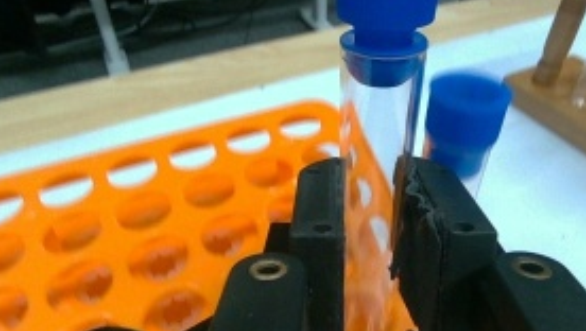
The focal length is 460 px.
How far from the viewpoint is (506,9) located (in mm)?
450

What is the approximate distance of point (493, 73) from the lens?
0.317 m

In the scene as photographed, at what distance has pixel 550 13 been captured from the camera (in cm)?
43.6

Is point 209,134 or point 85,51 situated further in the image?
point 85,51

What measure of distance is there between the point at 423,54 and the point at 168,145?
138 millimetres

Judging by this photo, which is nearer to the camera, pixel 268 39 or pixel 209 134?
pixel 209 134

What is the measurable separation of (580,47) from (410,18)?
1.189 feet

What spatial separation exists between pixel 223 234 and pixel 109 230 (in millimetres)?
37

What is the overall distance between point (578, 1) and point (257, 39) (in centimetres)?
159.0

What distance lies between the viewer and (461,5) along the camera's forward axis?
45.9 centimetres

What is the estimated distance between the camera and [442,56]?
33.7 cm

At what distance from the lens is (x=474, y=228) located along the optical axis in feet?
0.236

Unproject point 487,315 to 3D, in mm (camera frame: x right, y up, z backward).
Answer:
(31, -24, -70)

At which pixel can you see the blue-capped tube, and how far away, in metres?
(381, 109), 0.067 metres

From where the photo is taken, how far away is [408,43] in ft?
0.206

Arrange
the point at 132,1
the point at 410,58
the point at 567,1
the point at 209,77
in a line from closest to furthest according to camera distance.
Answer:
the point at 410,58 → the point at 567,1 → the point at 209,77 → the point at 132,1

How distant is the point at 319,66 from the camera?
1.211ft

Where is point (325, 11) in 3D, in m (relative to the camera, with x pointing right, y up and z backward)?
(0.127, 0.575, -1.742)
